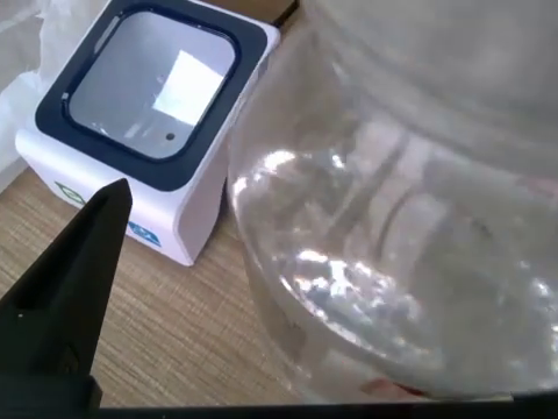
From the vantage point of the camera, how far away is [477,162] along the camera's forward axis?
8.48 inches

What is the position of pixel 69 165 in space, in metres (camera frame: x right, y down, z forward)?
(-0.095, -0.020, 0.162)

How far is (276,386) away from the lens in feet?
0.594

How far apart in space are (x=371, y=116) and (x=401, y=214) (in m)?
0.064

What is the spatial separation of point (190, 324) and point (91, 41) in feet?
0.490

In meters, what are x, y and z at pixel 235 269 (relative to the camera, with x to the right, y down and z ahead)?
(-0.024, 0.032, 0.200)

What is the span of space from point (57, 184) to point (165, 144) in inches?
2.79

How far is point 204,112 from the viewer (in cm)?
16.4

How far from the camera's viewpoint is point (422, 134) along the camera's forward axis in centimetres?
22.3

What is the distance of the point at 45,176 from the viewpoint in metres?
0.183

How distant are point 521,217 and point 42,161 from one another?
236 mm

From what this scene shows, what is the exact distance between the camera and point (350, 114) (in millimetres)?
227

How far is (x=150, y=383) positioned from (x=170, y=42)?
0.163 meters

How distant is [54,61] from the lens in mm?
187

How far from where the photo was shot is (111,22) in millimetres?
178

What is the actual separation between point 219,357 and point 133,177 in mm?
97

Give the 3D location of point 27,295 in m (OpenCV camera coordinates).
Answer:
(-0.053, 0.018, 0.075)

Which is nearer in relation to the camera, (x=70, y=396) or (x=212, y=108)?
(x=70, y=396)

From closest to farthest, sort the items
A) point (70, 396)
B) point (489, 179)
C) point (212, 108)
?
1. point (70, 396)
2. point (212, 108)
3. point (489, 179)

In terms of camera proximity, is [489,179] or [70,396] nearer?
[70,396]

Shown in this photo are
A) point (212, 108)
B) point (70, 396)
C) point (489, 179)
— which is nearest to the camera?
point (70, 396)

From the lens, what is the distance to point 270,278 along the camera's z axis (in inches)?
7.53
